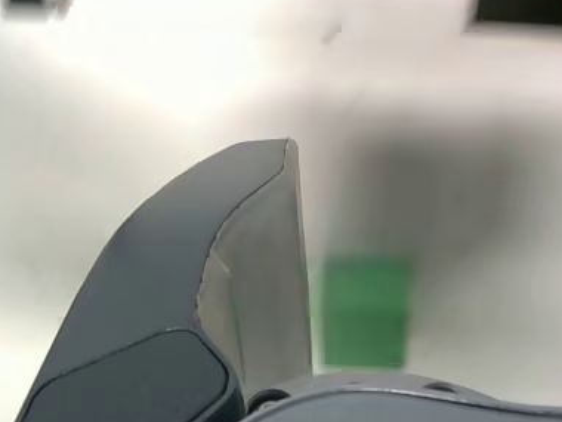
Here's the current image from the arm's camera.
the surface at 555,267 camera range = 11 inches
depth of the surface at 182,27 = 9 inches
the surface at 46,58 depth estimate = 10 inches
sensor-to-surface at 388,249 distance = 11 inches
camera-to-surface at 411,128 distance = 10 inches
